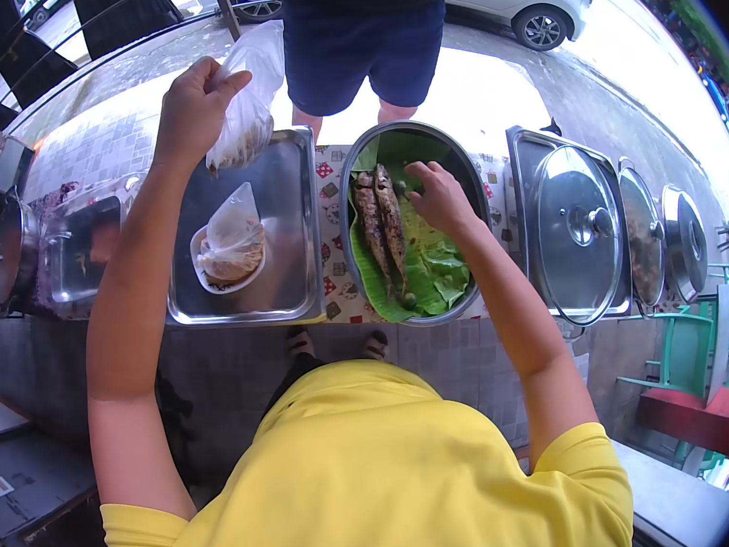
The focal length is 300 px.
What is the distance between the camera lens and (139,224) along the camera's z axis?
17.6 cm

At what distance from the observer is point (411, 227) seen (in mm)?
506

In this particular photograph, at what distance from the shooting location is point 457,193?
0.377m

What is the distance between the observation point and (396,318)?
426 millimetres

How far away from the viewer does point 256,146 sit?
1.011 ft

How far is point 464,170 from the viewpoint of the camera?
1.638 ft

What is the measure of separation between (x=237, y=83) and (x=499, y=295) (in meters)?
0.356

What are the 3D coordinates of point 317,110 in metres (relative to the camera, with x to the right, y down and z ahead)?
(-0.105, -0.397, 0.640)

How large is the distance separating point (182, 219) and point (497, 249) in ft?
1.550

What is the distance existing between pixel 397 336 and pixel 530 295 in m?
1.067

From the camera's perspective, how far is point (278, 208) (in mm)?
564

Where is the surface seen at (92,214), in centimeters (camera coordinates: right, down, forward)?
(-61.8, -14.8, 45.8)

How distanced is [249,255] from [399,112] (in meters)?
0.690

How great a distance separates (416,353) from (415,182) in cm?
104.5

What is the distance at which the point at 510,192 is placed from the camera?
0.520m

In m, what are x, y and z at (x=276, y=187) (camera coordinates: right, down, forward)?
(-0.170, -0.172, 0.553)

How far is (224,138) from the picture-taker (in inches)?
9.63

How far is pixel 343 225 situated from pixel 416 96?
0.568 meters
